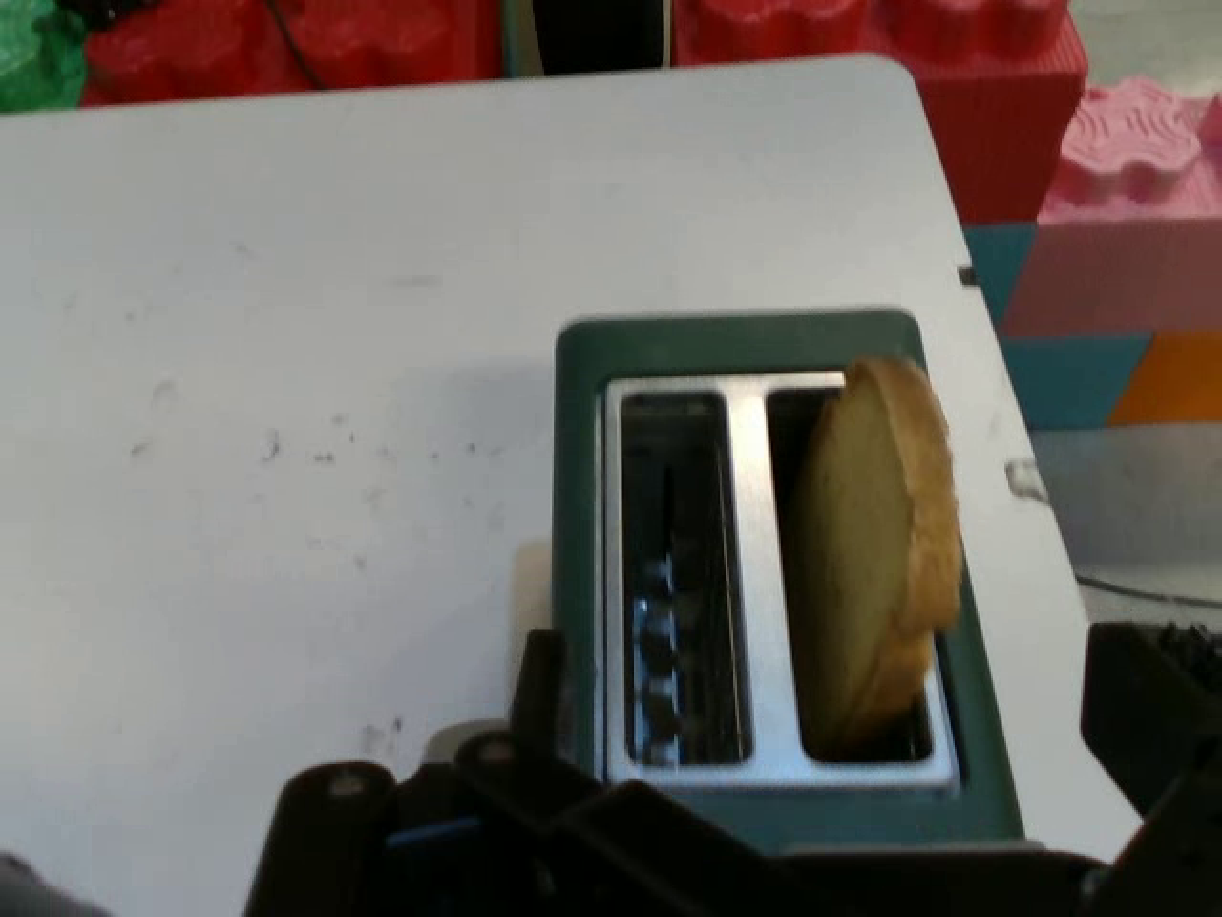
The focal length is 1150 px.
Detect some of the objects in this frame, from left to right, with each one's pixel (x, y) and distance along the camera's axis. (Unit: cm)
red toy block: [170, 48]; 81.1 cm
green toaster: [680, 444]; 41.0 cm
bread slice: [873, 551]; 32.6 cm
blue toy block: [999, 253]; 102.9 cm
red toy block: [1001, 83]; 88.1 cm
blue toy block: [1070, 383]; 119.2 cm
pink toy block: [1129, 234]; 101.2 cm

